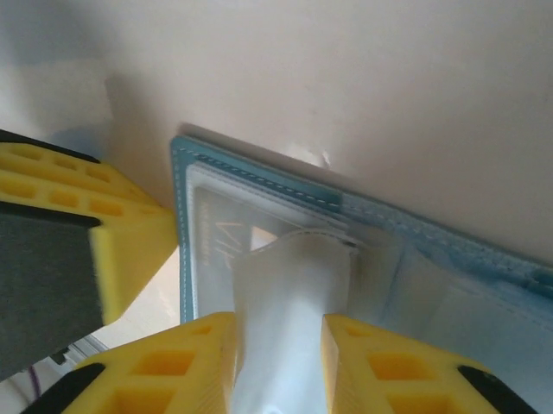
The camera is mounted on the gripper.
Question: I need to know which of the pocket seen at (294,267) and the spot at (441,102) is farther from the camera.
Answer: pocket seen at (294,267)

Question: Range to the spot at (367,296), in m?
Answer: 0.096

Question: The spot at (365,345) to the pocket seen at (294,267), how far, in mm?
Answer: 35

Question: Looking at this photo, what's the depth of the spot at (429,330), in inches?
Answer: 3.5

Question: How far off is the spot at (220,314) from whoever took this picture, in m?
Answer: 0.087

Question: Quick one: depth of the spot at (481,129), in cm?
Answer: 6.5

